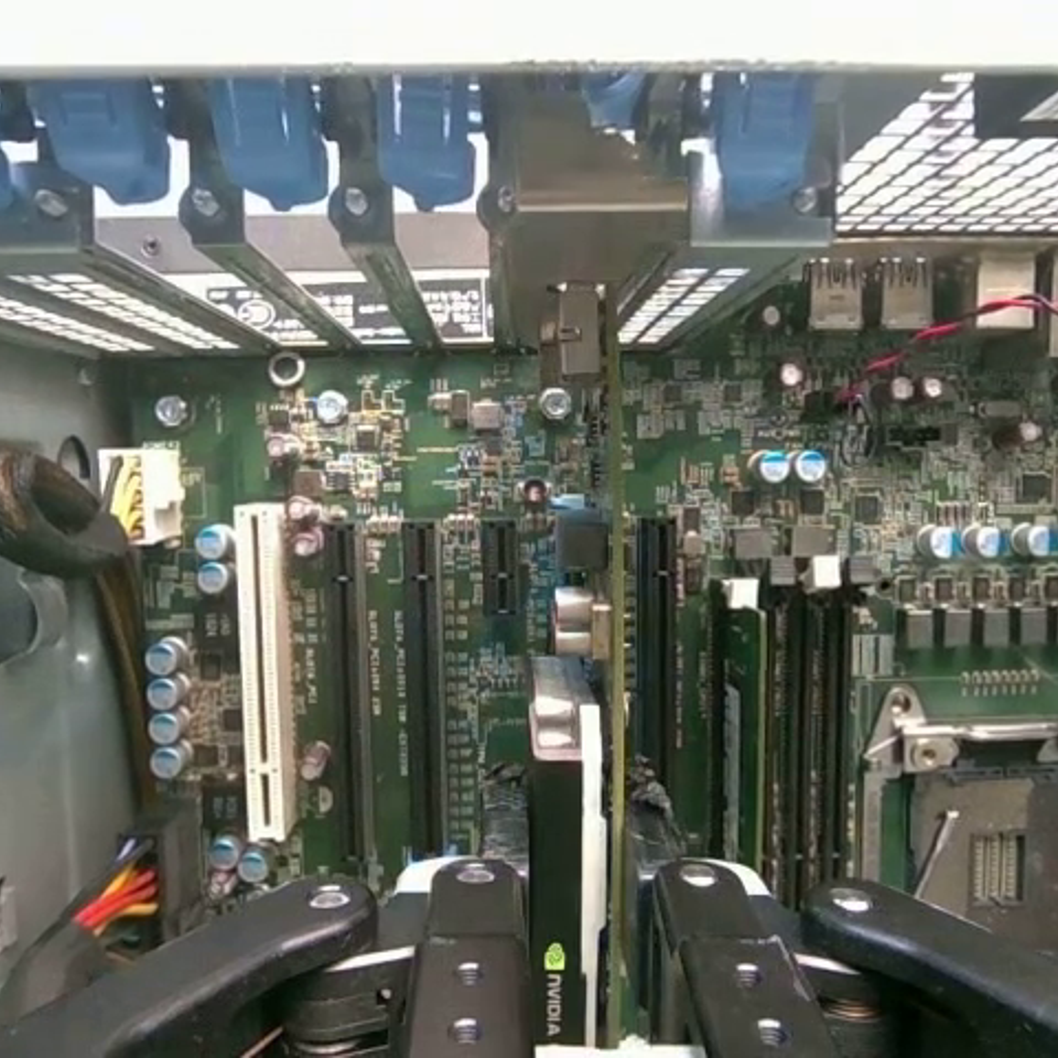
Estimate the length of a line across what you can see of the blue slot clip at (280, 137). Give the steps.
Actual span ≈ 1.2 cm
Edge pixels: (219, 151), (318, 129)
Apparent span = √((318 − 219)² + (151 − 129)²) = 101 px
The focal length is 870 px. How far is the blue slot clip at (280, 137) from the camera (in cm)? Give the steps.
Distance = focal length × actual span ÷ apparent span = 870 × 1.2 ÷ 101 = 10.3 cm
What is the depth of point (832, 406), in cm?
21.7
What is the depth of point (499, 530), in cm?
22.7
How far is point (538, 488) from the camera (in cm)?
22.8
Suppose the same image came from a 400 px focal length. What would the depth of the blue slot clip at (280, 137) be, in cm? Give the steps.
Distance = focal length × actual span ÷ apparent span = 400 × 1.2 ÷ 101 = 4.8 cm
